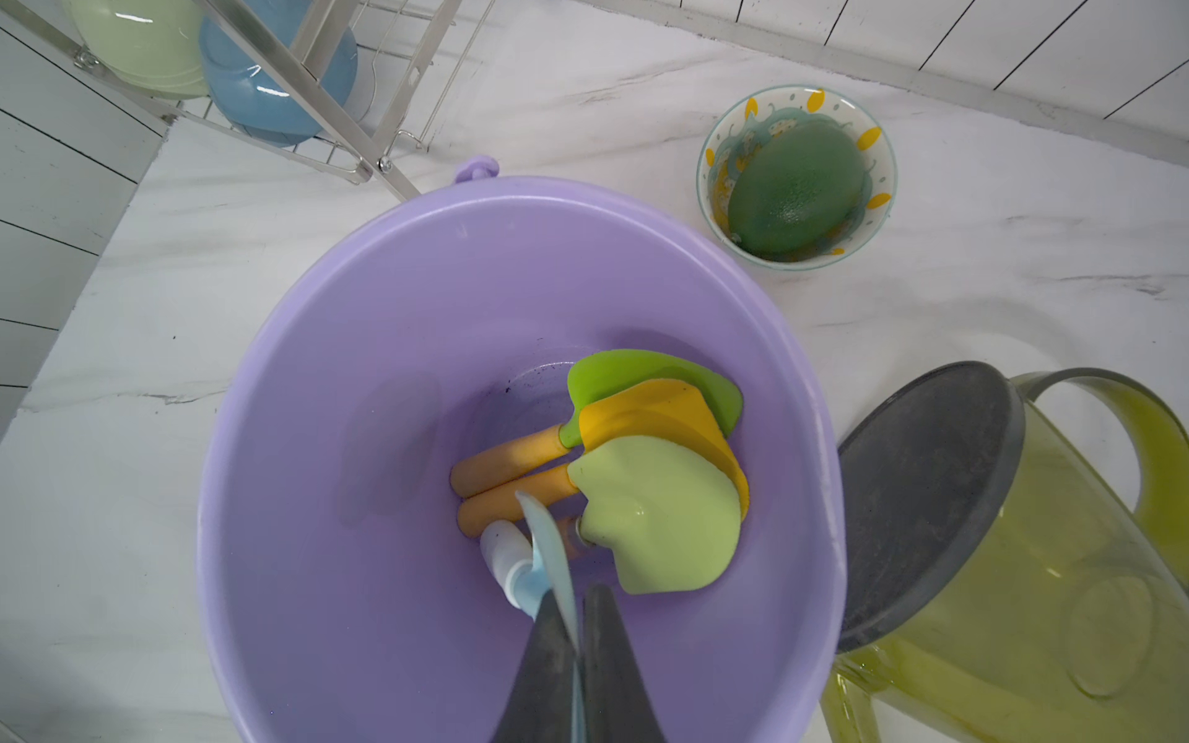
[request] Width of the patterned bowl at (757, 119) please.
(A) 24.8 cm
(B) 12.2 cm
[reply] B
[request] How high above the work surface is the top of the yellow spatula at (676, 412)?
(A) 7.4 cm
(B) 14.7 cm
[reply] B
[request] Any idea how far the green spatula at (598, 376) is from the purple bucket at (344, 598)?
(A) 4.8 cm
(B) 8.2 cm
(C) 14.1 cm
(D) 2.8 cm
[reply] C
